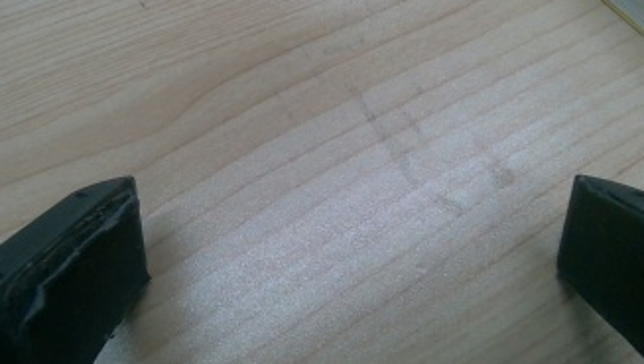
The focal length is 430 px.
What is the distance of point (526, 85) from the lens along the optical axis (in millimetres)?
120

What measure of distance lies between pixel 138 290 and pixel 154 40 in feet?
0.241

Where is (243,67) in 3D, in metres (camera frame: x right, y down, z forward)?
(-0.022, -0.032, 0.120)

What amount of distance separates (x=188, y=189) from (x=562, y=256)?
3.43 inches

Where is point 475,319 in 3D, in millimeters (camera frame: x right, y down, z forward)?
(34, 30, 96)

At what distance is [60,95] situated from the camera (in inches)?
4.51

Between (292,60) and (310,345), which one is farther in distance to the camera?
(292,60)

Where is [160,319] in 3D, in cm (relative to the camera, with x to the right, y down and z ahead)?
(-3.6, 3.0, 9.4)

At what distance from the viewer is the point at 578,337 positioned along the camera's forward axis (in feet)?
0.312

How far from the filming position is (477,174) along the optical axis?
0.358 ft

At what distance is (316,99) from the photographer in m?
0.116

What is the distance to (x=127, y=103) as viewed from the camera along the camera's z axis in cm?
11.4

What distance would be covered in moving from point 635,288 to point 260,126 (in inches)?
3.36

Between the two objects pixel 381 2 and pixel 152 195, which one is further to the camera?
pixel 381 2

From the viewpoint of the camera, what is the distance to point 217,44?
4.83 inches

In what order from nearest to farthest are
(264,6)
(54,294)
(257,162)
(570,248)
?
(54,294) < (570,248) < (257,162) < (264,6)

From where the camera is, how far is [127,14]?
12.6 cm

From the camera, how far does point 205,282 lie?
97 millimetres

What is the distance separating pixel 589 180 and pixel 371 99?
55 millimetres

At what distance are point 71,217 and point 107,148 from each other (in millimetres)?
50

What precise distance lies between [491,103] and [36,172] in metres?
0.121

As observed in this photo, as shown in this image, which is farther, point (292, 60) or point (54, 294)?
point (292, 60)

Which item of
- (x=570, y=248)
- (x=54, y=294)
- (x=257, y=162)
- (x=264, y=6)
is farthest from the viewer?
(x=264, y=6)
